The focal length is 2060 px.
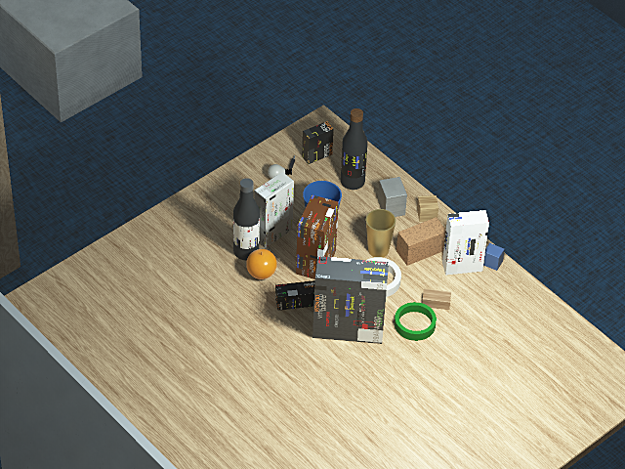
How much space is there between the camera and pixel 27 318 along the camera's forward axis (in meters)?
4.682

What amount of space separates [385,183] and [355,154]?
0.317 ft

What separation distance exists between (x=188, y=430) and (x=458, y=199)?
1974 millimetres

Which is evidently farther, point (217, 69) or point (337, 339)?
point (217, 69)

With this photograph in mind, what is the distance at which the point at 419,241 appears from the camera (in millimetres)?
4776

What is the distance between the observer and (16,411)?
4863 millimetres

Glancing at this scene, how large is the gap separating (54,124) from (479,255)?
206.9cm

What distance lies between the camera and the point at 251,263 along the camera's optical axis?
4.740m

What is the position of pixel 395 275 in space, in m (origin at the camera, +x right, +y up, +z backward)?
(0.193, -0.094, -4.766)

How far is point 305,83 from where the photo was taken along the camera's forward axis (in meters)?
6.568

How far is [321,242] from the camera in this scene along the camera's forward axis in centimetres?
468.0

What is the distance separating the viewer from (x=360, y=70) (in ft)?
21.700

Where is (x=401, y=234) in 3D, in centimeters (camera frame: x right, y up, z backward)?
(20.7, -0.1, -478.9)

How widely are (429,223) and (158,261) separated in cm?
63.7

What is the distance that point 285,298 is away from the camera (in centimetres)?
468.9

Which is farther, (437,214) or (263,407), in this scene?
(437,214)

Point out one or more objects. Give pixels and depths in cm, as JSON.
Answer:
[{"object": "box", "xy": [317, 143], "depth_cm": 499.0}]
